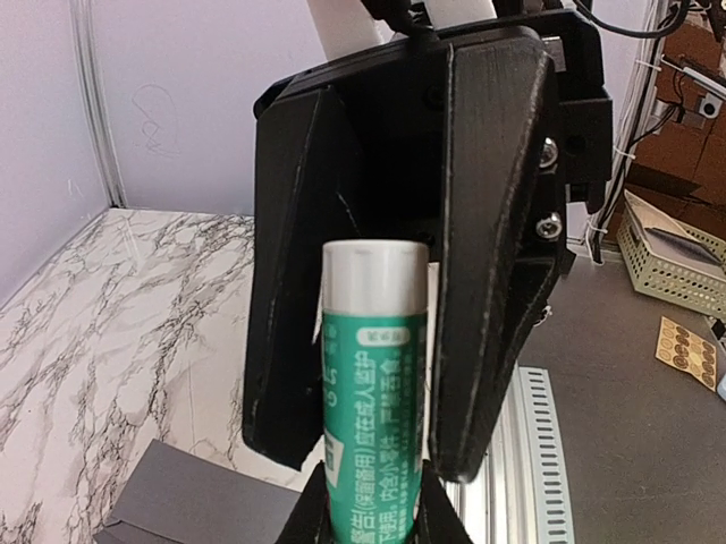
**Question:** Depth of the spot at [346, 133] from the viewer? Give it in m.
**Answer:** Roughly 0.095 m.

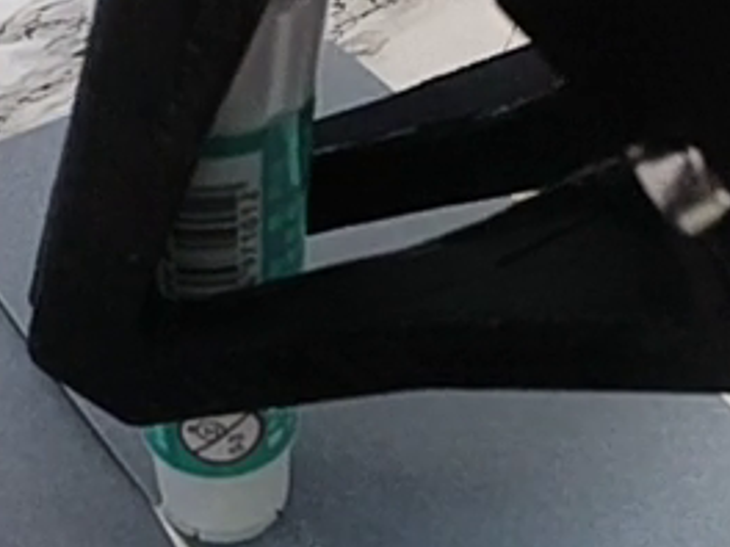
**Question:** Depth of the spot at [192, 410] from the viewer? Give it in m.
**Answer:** Roughly 0.085 m.

